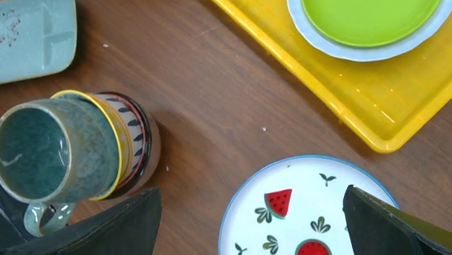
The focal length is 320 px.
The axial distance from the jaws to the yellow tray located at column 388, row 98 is 205 mm.
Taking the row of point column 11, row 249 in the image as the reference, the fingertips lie above it.
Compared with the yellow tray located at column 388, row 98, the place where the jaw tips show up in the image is lower.
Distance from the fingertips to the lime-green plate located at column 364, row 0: 307 mm.
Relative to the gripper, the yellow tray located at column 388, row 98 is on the right.
